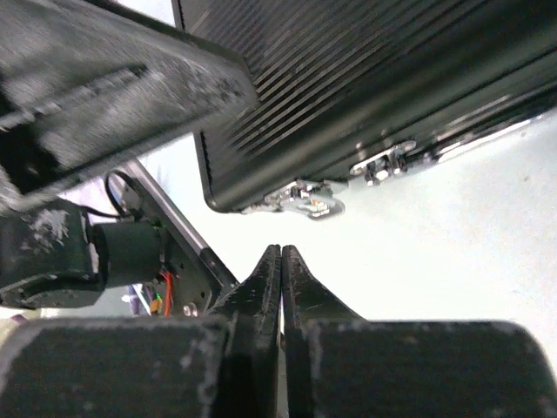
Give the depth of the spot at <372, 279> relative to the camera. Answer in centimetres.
22.1cm
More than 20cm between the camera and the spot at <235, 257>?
yes
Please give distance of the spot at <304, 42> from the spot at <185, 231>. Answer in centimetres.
24.0cm
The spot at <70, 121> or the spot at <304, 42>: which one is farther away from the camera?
the spot at <304, 42>
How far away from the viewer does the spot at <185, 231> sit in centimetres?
36.3cm
